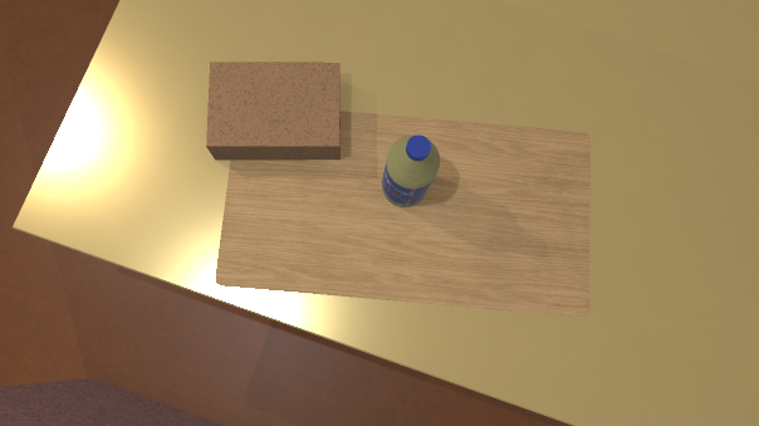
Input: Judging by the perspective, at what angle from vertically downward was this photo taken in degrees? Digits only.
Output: 13
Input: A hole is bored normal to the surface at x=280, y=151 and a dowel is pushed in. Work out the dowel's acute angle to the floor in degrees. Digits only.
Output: 2
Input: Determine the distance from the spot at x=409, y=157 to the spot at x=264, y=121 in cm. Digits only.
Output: 24
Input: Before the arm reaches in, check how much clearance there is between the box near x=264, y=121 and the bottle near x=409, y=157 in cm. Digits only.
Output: 7
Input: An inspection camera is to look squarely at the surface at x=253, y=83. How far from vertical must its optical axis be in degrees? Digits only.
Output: 0
